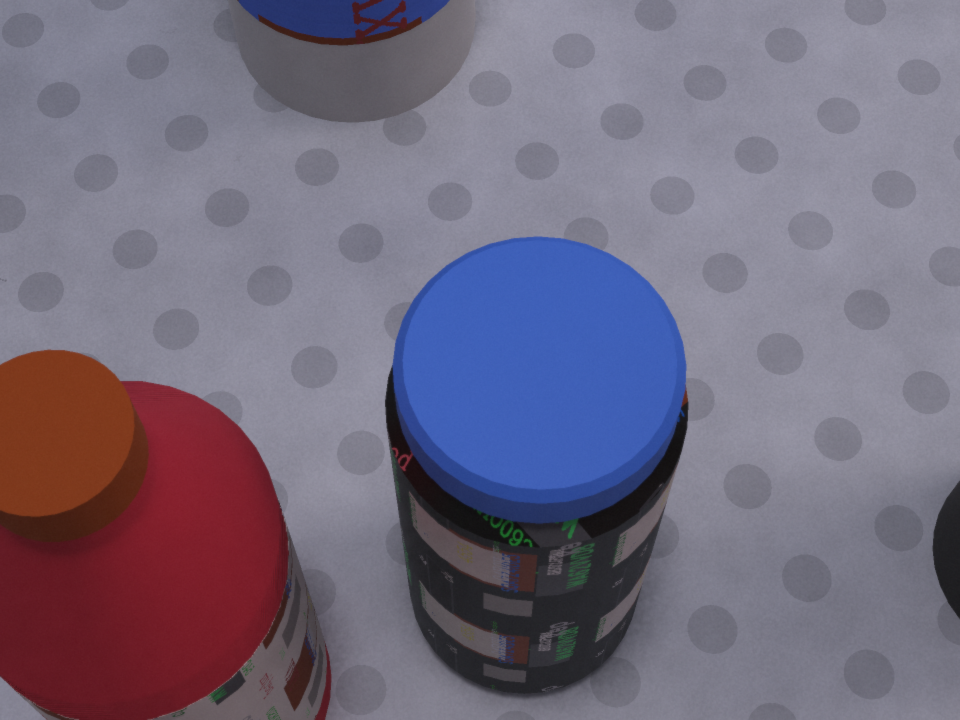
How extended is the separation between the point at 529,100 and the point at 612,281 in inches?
7.93

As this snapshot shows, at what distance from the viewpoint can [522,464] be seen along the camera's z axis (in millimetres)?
301

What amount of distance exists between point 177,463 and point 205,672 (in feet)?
0.142

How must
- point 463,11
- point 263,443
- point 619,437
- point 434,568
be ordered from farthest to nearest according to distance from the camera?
point 463,11 → point 263,443 → point 434,568 → point 619,437

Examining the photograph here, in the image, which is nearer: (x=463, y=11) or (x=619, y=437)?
(x=619, y=437)

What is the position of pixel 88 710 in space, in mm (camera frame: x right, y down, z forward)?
(-75, 67, 313)

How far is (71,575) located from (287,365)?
186 millimetres

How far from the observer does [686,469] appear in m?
0.456

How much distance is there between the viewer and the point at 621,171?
0.497 metres

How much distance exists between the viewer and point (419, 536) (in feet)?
1.139

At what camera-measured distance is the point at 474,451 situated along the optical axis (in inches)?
11.91

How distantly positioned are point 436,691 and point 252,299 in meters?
0.128

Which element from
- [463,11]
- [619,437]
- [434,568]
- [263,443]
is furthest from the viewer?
[463,11]

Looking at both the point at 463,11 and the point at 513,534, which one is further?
the point at 463,11

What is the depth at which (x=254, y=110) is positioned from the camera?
506mm

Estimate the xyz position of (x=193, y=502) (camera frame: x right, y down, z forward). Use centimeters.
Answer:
(-5.2, 2.6, 29.9)

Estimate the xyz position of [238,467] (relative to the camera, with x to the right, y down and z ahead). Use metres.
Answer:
(-0.047, 0.021, 0.317)

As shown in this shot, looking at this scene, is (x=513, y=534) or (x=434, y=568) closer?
(x=513, y=534)

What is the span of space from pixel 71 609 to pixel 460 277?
0.313 feet

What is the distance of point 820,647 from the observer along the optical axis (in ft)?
1.426

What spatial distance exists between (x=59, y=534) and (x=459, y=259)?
0.310ft

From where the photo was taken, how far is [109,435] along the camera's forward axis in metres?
0.272

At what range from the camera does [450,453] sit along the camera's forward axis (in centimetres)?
30.2
